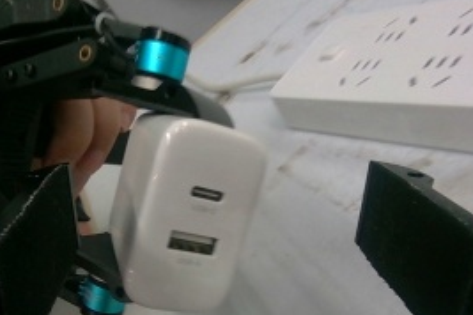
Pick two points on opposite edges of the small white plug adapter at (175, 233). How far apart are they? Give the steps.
True size ≈ 5.7 cm
Edges: (155, 307), (206, 122)
Size in the image = √((206 − 155)² + (307 − 122)²) = 192 px
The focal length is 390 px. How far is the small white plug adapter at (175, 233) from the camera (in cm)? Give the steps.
Depth = focal length × true size / size in the image = 390 × 5.7 / 192 = 11.6 cm
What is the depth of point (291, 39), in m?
0.37
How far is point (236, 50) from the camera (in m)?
0.43
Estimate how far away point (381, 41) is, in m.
0.23
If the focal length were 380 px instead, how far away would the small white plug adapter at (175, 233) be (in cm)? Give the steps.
Depth = focal length × true size / size in the image = 380 × 5.7 / 192 = 11.3 cm
